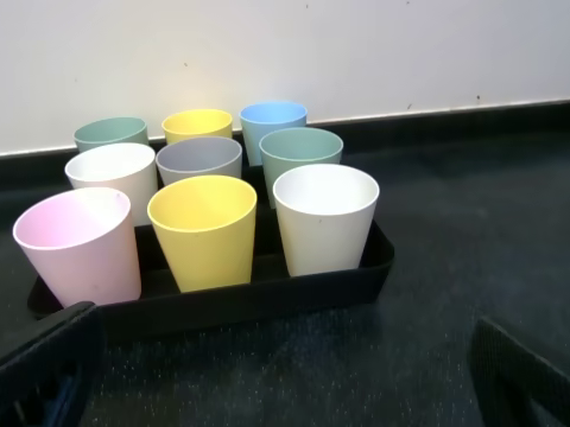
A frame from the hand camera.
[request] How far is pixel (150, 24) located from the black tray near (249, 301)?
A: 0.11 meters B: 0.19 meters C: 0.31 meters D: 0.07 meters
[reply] C
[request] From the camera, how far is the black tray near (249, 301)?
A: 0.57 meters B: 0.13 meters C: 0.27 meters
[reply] C
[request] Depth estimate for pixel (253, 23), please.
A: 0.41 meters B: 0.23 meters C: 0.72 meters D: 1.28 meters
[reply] A
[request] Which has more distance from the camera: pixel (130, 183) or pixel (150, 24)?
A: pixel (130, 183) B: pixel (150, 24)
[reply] B
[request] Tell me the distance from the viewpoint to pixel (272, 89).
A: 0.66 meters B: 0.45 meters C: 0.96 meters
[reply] B
